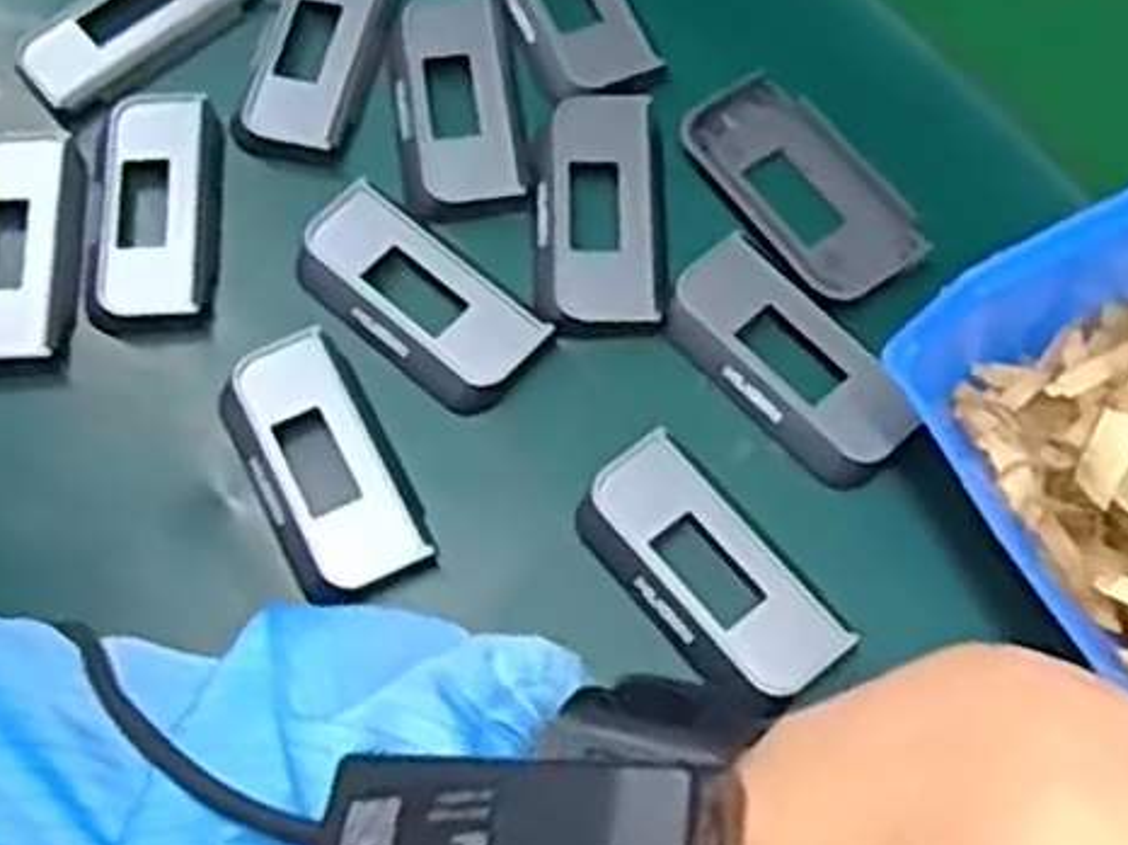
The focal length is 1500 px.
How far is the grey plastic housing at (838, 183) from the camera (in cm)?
43.0
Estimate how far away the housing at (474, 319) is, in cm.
42.4
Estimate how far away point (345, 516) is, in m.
0.395
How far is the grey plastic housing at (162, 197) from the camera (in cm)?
44.0
